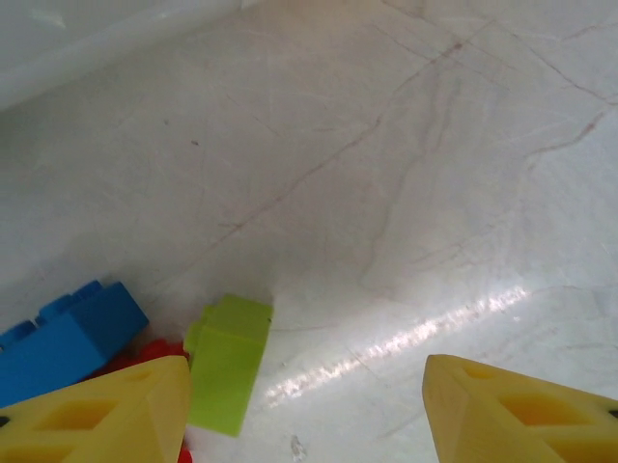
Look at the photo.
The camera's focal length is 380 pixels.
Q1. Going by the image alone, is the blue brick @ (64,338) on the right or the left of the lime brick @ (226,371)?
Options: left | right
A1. left

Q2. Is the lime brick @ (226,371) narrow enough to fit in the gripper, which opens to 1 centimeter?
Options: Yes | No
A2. No

